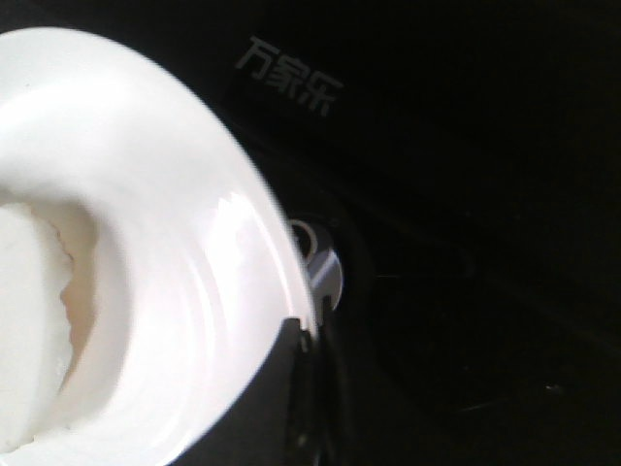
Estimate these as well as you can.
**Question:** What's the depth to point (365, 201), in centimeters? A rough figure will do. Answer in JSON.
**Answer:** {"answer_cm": 18}

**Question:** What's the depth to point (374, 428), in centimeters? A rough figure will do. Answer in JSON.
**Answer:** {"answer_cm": 6}

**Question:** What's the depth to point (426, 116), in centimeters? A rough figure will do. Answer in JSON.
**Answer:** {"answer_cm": 18}

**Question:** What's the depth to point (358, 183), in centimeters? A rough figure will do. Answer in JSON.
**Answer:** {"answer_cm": 18}

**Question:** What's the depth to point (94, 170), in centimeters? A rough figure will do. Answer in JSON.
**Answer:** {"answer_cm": 14}

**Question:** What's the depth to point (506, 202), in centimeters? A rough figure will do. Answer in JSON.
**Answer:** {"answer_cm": 17}

